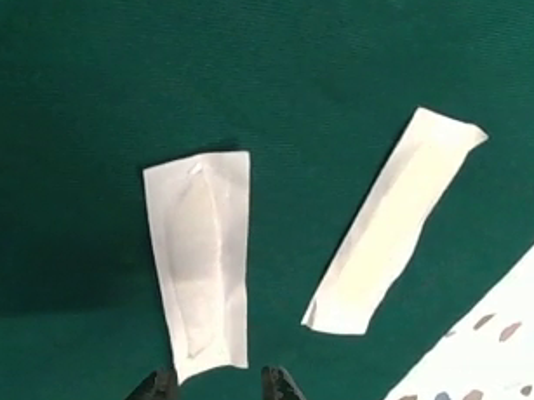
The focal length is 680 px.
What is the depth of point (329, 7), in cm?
13.7
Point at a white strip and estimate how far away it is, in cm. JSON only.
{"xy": [430, 153], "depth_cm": 17.3}
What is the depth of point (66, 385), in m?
0.171
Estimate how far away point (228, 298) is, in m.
0.175
